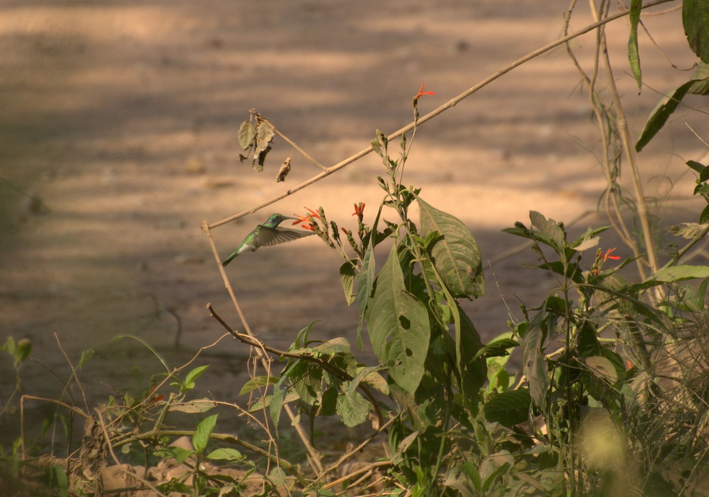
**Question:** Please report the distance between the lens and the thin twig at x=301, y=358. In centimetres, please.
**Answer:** 115.5cm

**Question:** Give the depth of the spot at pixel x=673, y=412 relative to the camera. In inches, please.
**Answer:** 42.4in

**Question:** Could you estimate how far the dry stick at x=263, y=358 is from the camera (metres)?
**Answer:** 1.255m

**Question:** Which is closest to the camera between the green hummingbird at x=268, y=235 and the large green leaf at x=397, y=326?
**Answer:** the large green leaf

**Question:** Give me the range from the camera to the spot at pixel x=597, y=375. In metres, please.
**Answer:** 1.078m

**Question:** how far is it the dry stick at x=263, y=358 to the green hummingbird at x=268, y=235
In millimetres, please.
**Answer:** 137mm

